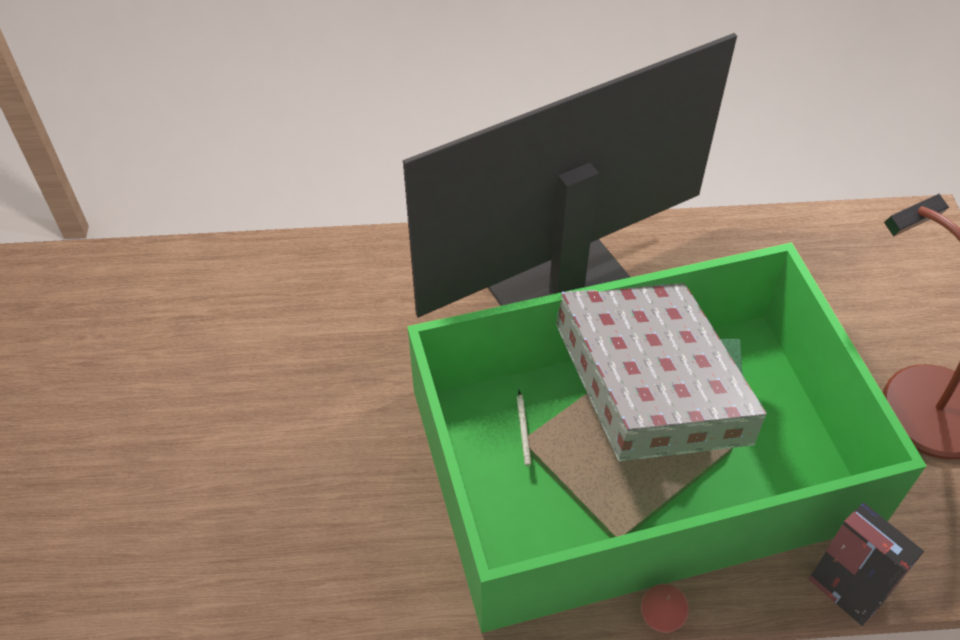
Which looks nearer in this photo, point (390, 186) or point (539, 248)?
point (539, 248)

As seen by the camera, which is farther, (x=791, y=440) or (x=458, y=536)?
(x=791, y=440)

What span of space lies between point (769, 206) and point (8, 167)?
2041 millimetres

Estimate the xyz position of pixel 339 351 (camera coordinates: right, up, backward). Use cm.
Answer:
(-22.6, -5.1, -167.1)

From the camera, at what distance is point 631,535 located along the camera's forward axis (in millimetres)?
1293

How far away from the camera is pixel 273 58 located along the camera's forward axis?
3.084 m

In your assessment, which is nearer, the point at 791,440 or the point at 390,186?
the point at 791,440

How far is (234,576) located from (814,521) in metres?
0.796

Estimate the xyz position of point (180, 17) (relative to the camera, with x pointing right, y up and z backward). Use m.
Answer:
(-0.923, 0.932, -3.203)

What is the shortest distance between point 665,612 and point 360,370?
0.603 m

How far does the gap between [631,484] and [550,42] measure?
1948 millimetres

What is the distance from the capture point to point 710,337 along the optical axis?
4.817ft

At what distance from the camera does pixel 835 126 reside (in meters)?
2.903

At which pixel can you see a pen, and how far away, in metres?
[523, 429], 1.548 metres

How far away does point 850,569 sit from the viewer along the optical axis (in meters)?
1.342

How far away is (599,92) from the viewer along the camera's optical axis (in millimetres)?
1430

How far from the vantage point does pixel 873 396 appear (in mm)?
1419

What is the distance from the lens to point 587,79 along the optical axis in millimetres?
3024
